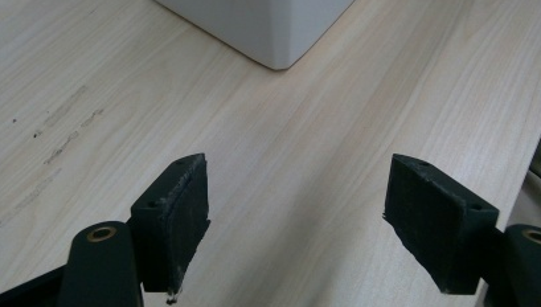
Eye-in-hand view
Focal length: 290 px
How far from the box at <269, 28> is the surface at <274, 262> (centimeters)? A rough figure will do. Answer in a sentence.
The vector from the surface at <274, 262> to the box at <269, 28> has a length of 14 cm.
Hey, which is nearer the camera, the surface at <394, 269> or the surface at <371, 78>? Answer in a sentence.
Of the surface at <394, 269> and the surface at <371, 78>, the shallower in depth is the surface at <394, 269>.
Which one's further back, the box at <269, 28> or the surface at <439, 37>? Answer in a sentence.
Checking the box at <269, 28> against the surface at <439, 37>, the farther from the camera turns out to be the surface at <439, 37>.
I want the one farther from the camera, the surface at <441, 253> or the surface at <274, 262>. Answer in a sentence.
Of the surface at <441, 253> and the surface at <274, 262>, the more distant from the viewpoint is the surface at <274, 262>.
